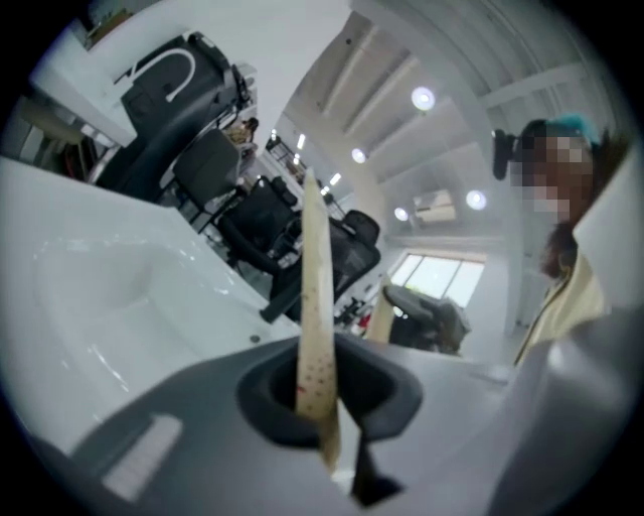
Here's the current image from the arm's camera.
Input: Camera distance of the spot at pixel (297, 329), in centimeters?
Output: The camera is 38.9 centimeters from the spot at pixel (297, 329).
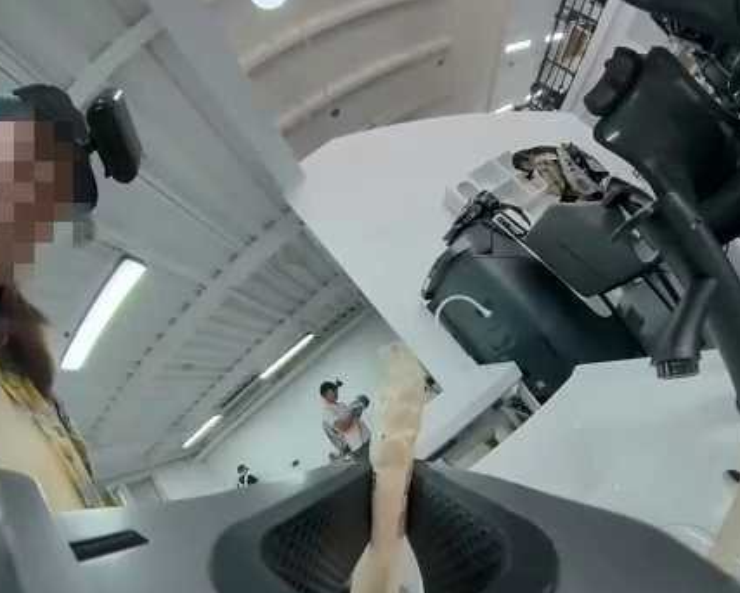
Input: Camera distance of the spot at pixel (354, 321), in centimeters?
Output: The camera is 480.3 centimeters from the spot at pixel (354, 321).
